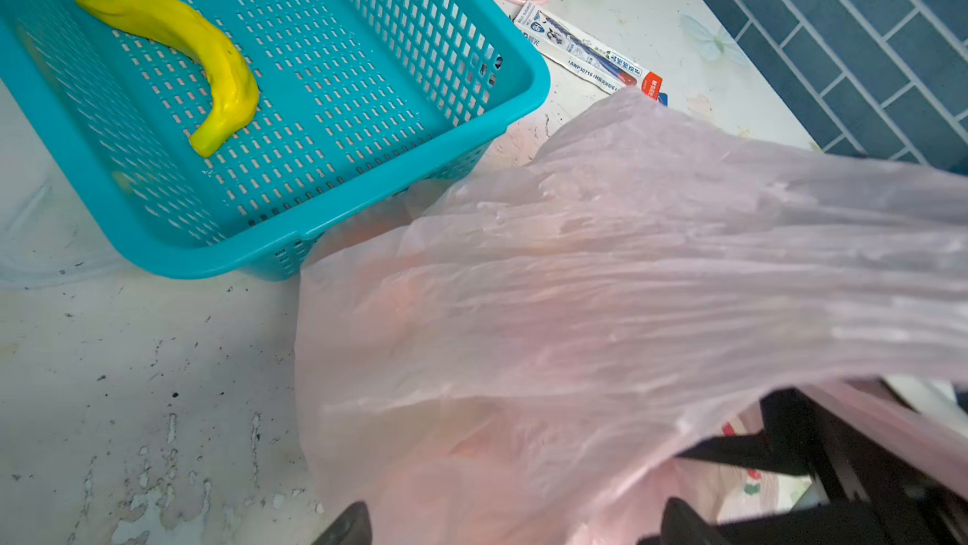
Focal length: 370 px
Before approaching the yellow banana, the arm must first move 28.5 cm to the left and 15.0 cm up.
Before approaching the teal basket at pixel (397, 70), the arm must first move 10.7 cm to the left and 11.6 cm up.
